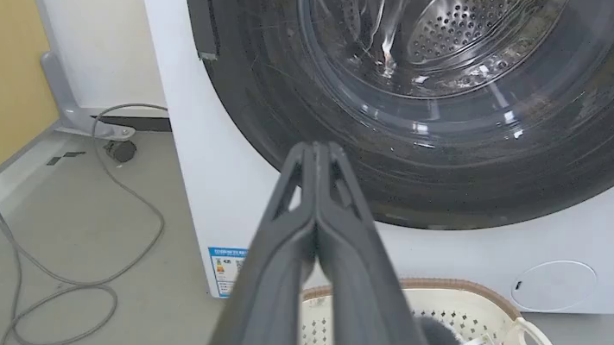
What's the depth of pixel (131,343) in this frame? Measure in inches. Roughly 26.3 inches
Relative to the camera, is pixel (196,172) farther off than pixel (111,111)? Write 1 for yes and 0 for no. 0
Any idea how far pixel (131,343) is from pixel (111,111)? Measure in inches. Roughly 26.1 inches
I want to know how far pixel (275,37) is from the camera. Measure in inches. Roughly 15.9 inches
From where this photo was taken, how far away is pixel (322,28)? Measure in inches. Roughly 16.9 inches
